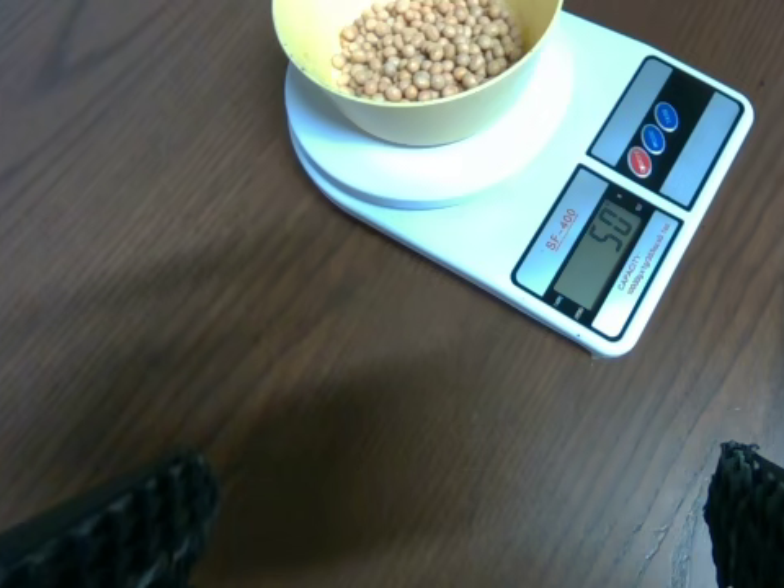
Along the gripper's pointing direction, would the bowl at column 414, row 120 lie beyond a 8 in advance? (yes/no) No.
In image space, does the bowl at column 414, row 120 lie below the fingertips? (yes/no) No.
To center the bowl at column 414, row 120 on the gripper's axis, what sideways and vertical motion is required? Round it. Left by 2 cm, then up by 4 cm.
